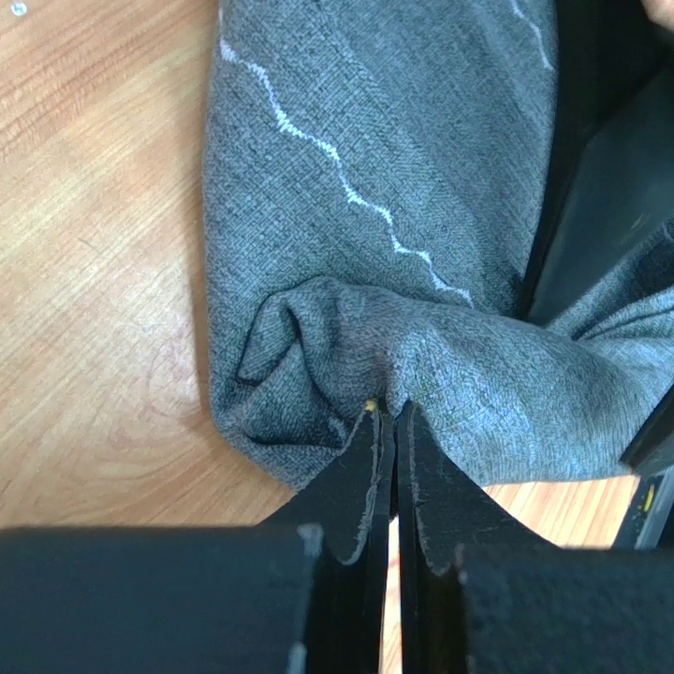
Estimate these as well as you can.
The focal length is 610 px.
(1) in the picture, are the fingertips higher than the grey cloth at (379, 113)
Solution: No.
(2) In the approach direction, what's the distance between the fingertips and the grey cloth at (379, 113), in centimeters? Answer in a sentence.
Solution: The approach depth from the fingertips to the grey cloth at (379, 113) is about 8.0 centimeters.
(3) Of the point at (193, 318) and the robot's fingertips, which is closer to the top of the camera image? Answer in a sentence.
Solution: The point at (193, 318) is nearer the top of the camera image than the robot's fingertips.
